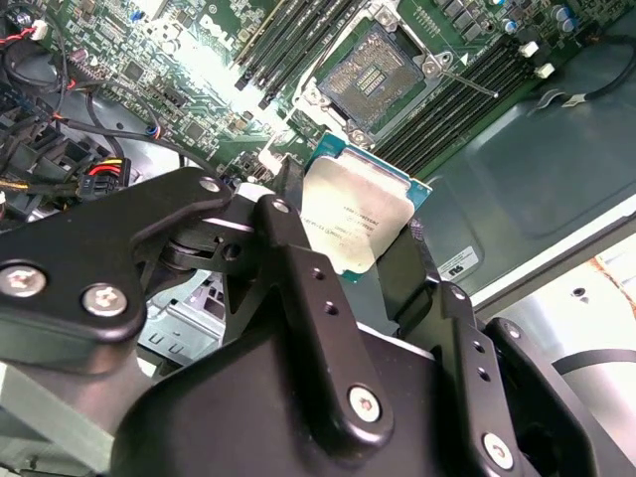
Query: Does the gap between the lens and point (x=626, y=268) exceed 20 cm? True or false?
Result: True.
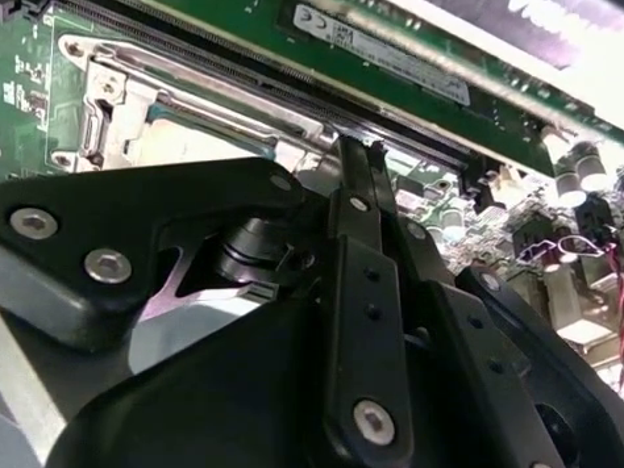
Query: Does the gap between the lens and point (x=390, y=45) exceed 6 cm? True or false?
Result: True.
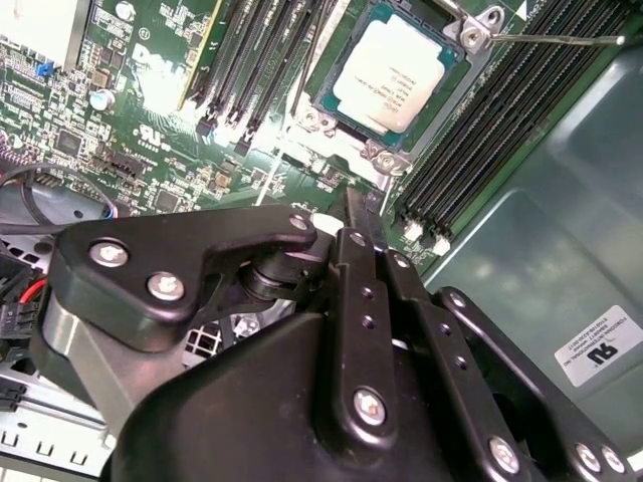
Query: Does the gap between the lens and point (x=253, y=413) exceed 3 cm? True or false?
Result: True.
